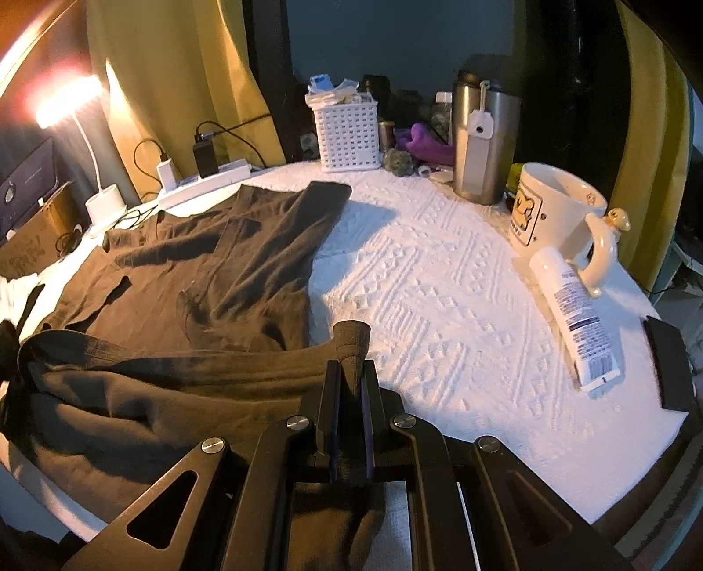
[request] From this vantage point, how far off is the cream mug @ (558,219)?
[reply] Approximately 172 millimeters
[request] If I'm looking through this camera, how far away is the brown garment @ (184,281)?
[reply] Approximately 236 millimeters
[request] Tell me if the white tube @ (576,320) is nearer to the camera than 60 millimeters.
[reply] No
